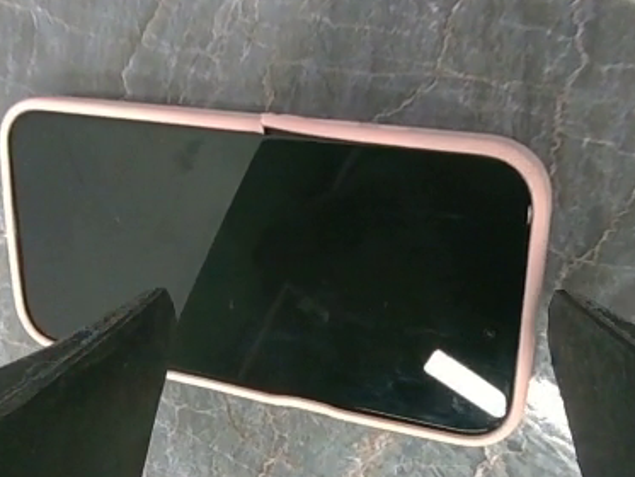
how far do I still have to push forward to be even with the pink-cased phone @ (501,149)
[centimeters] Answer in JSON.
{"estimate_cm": 2.2}

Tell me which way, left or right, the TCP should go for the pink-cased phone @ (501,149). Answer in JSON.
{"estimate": "right"}

